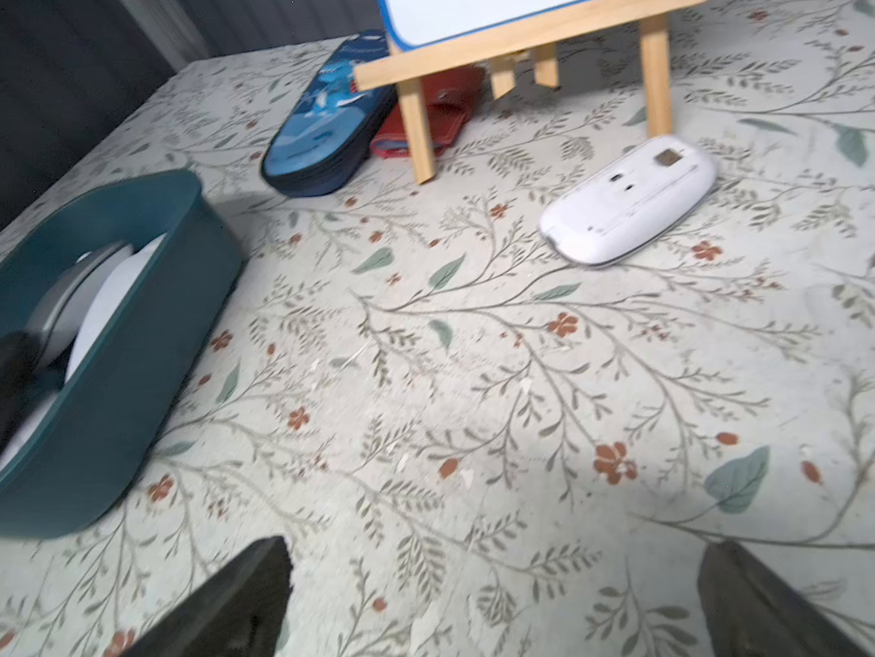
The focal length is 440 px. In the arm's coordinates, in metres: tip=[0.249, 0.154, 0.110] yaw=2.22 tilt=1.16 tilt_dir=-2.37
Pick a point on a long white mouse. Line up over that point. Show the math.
Long white mouse: at (636, 199)
Spot straight below the gripper: (565, 621)
Gap right in the picture ≈ 0.062 m
Gap up in the picture ≈ 0.185 m
Picture right, in the arm's axes = (cos(yaw), sin(yaw)) = (cos(2.22), sin(2.22)) = (-0.605, 0.797)
Picture up, in the arm's axes = (-sin(yaw), cos(yaw)) = (-0.797, -0.605)
Move = gap right * picture right + gap up * picture up = 0.062 * (-0.605, 0.797) + 0.185 * (-0.797, -0.605) = (-0.185, -0.063) m
Target = tip + move = (0.249, 0.154) + (-0.185, -0.063) = (0.064, 0.091) m
Length of the move = sqrt((-0.185)^2 + (-0.063)^2) = 0.195 m
Lined up before the move (within 0.02 m)? 0.195 >= 0.02, so no
